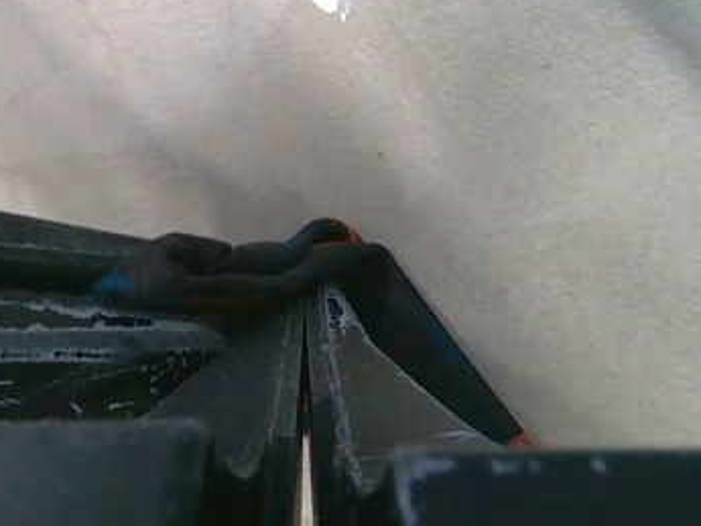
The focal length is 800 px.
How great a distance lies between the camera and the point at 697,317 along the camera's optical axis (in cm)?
13.0

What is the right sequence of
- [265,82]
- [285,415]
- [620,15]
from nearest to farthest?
[285,415], [620,15], [265,82]

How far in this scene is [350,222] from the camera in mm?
151

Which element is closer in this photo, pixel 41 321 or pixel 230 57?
pixel 41 321

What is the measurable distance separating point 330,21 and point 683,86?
6.1cm

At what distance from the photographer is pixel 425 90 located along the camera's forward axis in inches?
5.48

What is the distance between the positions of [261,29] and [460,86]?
4.1cm

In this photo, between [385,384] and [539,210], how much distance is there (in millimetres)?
55

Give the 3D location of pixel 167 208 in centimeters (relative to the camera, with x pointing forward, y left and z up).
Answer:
(16.7, 3.9, 1.2)

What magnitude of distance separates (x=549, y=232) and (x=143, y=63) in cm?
8.8

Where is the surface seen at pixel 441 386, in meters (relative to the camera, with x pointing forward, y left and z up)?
(0.147, -0.016, -0.022)

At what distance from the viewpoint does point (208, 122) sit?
0.158 m

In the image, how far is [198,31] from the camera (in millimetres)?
155

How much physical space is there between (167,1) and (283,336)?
8.2cm

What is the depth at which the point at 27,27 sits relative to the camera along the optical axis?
0.563 feet

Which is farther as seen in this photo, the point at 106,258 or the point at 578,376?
the point at 578,376

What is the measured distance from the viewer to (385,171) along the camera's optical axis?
0.146 m

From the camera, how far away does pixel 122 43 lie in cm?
16.2

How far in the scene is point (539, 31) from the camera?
0.129 metres

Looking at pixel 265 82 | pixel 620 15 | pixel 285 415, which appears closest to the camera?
pixel 285 415

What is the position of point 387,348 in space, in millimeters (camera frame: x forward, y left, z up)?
(148, -6, -15)
